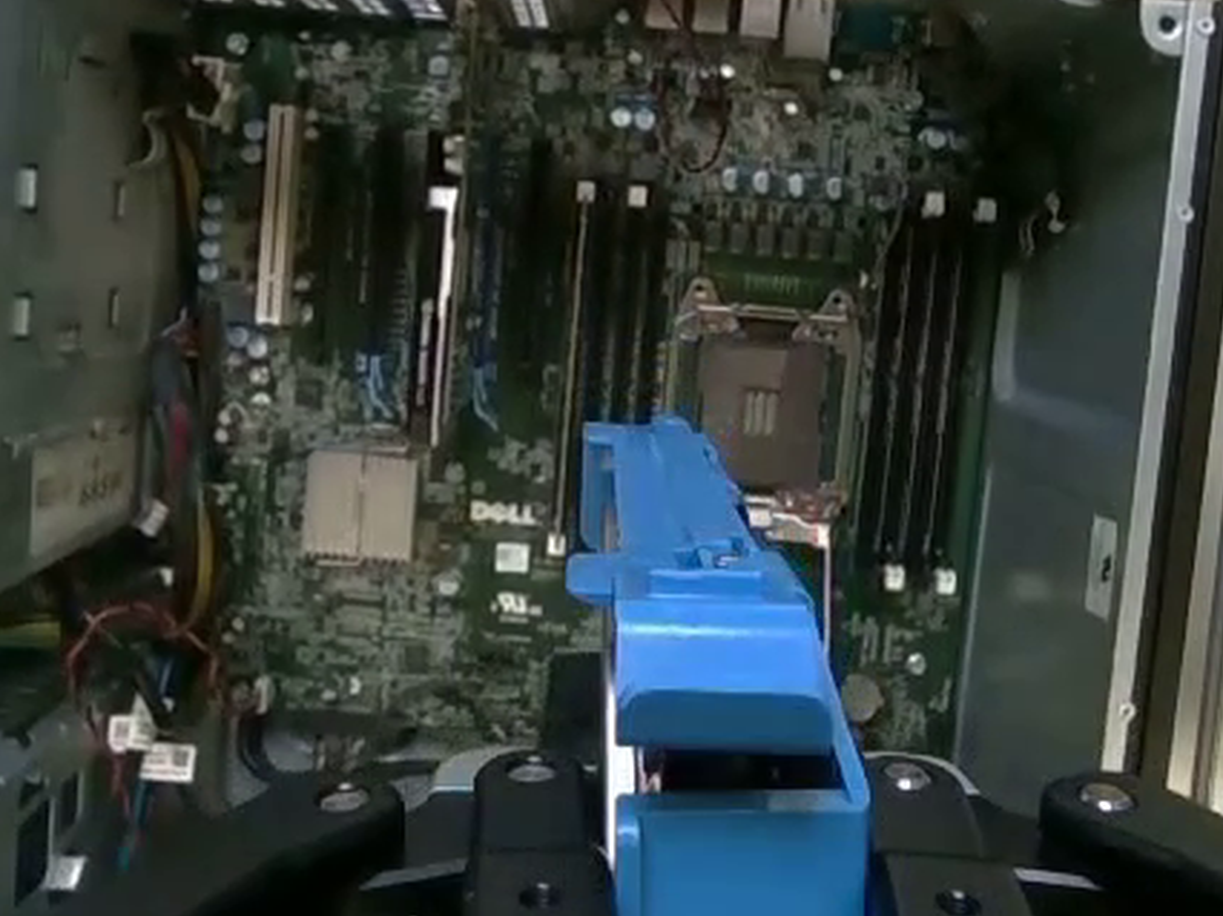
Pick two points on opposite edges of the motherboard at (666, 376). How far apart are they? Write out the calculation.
Physical span ≈ 31.4 cm
Opposite edges: (214, 369), (983, 382)
Span in pixels = √((983 - 214)² + (382 - 369)²) = 769 px
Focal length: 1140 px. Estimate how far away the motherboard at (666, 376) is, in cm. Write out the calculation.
Depth = focal length · physical span / span in pixels = 1140 · 31.4 / 769 = 46.5 cm
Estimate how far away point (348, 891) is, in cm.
10.6
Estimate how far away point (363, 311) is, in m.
0.461
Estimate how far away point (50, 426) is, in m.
0.367
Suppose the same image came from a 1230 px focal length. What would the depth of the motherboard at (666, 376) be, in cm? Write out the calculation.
Depth = focal length · physical span / span in pixels = 1230 · 31.4 / 769 = 50.2 cm
